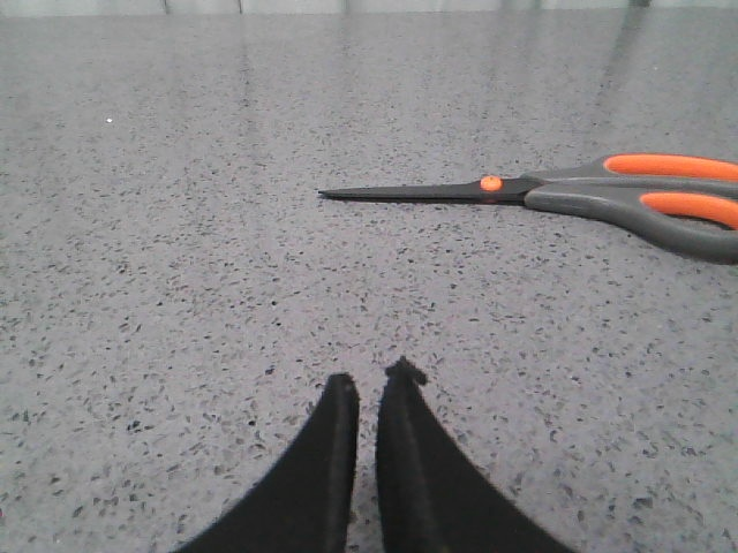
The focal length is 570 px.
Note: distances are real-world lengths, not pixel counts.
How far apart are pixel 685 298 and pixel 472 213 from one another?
0.091 m

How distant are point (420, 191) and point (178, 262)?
112 mm

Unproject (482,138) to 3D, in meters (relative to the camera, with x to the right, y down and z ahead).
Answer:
(0.064, -0.066, 0.326)

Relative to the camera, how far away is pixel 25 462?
6.06 inches

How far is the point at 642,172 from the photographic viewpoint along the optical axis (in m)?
0.286

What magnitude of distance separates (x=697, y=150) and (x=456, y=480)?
11.95 inches

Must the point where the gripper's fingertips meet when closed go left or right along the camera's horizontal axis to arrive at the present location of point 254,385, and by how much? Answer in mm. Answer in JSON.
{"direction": "left", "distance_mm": 35}

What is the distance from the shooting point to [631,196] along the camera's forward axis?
10.01 inches

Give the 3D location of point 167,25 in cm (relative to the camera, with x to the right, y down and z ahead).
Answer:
(-18.9, -21.3, 53.6)

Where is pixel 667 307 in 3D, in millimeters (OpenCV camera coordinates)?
(106, 19, 205)

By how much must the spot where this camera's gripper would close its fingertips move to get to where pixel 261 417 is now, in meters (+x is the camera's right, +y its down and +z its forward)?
(-0.031, 0.014, 0.049)

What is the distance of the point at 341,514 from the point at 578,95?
0.371m

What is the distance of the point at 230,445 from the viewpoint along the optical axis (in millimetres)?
157

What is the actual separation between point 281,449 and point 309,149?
194mm

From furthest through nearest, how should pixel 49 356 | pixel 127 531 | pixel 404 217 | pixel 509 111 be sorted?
pixel 509 111 > pixel 404 217 > pixel 49 356 > pixel 127 531

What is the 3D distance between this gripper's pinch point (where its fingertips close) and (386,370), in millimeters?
52

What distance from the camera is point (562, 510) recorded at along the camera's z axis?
5.60 inches

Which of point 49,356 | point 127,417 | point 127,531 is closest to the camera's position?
point 127,531

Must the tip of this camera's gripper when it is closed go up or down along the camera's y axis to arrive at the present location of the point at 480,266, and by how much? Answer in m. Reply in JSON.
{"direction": "up", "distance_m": 0.028}

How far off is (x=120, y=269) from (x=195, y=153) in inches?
4.14

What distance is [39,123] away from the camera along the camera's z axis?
1.130 feet

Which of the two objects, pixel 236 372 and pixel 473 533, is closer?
pixel 473 533

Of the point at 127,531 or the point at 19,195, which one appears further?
the point at 19,195

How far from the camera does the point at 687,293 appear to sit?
211 mm

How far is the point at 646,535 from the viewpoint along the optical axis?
0.137 meters

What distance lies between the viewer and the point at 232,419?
16.5cm

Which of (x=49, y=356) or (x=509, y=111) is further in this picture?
(x=509, y=111)
